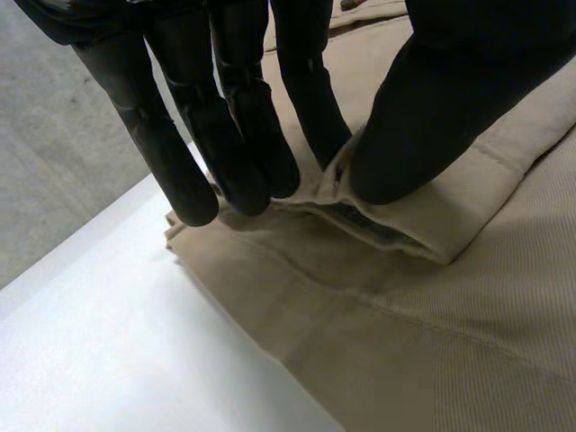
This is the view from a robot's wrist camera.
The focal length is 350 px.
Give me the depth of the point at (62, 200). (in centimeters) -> I'd estimate 52.7 cm.
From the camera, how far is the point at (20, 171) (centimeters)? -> That's 49.2 cm.
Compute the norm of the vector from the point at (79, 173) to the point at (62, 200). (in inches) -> 1.9 in or so.
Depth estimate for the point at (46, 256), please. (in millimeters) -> It's 508 mm away.
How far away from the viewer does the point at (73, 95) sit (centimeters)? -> 52.8 cm.
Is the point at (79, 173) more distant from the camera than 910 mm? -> no
